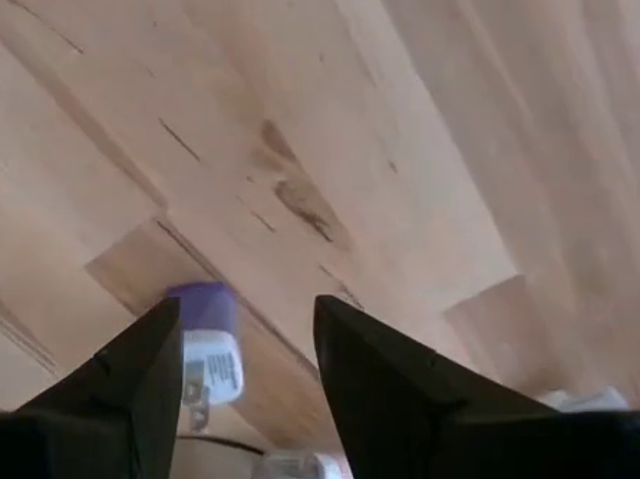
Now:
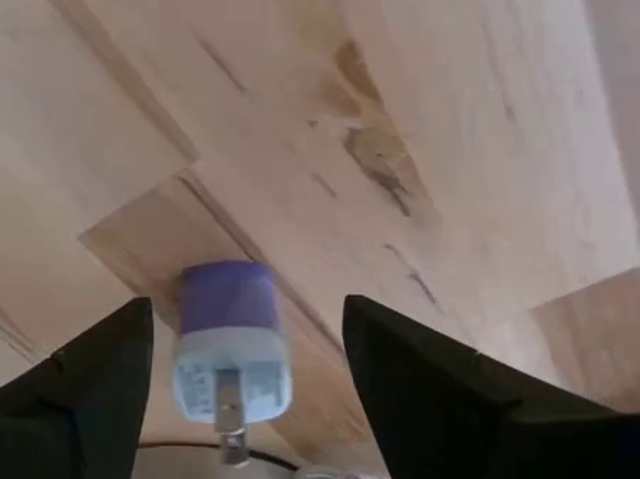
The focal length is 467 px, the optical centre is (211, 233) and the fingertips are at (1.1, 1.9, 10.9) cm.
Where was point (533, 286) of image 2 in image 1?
[438, 293]
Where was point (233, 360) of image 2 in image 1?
[201, 355]
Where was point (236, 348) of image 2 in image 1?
[203, 346]
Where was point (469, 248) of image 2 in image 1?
[382, 266]
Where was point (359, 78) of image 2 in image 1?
[280, 146]
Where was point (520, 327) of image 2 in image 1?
[435, 326]
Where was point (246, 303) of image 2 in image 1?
[211, 312]
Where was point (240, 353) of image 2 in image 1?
[206, 349]
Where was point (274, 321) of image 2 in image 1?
[233, 326]
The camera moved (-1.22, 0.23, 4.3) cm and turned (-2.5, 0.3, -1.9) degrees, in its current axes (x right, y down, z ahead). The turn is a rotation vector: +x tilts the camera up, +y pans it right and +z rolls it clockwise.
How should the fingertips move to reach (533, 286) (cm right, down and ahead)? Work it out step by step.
Same point in image 1: (438, 293)
Lens distortion: small
With the camera's turn undone = (438, 293) rotated by (2.5, -0.3, 1.9) degrees = (432, 280)
Parallax in x = 432 - 533 = -101 px
Pixels from centre = 432 - 211 = 221 px
Depth = (focal length * move right - pixels from centre * move ahead) / parallax = (467 * (-1.22) - 221 * 4.3) / (-101) = (-569.74 - 950.3) / (-101) = -1520.04 / (-101) = 15.0 cm
Right of the camera = (x - centre x) * depth / focal length = (533 - 211) * 15.0 / 467 = 10.3 cm
Down from the camera = (y - centre y) * depth / focal length = (286 - 233) * 15.0 / 467 = 1.7 cm
From the fingertips = (right, down, depth) - fingertips = (10.3, 1.7, 15.0) - (1.1, 1.9, 10.9) = (9.2, -0.2, 4.1) cm
Would closing now pinch that exact spot? no
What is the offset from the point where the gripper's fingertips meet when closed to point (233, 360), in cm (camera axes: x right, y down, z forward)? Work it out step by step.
Same point in image 1: (201, 355)
Lens distortion: small
With the camera's turn undone = (201, 355) rotated by (2.5, -0.3, 1.9) degrees = (195, 333)
Parallax in x = 195 - 233 = -38 px
Pixels from centre = 195 - 211 = -16 px
Depth = (focal length * move right - pixels from centre * move ahead) / parallax = (467 * (-1.22) - (-16) * 4.3) / (-38) = (-569.74 - (-68.8)) / (-38) = -500.94 / (-38) = 13.2 cm
Right of the camera = (x - centre x) * depth / focal length = (233 - 211) * 13.2 / 467 = 0.6 cm
Down from the camera = (y - centre y) * depth / focal length = (360 - 233) * 13.2 / 467 = 3.6 cm
From the fingertips = (right, down, depth) - fingertips = (0.6, 3.6, 13.2) - (1.1, 1.9, 10.9) = (-0.5, 1.7, 2.3) cm
Would closing now pinch that exact spot? no
